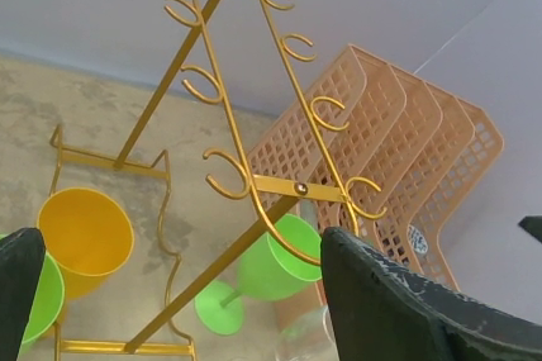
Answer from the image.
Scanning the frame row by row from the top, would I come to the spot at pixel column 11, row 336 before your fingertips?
No.
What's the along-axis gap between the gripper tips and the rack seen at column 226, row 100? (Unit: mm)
171 mm ahead.
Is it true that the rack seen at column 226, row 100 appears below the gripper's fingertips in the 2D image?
No.
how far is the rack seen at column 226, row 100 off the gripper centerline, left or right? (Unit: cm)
Something like 2 cm right.
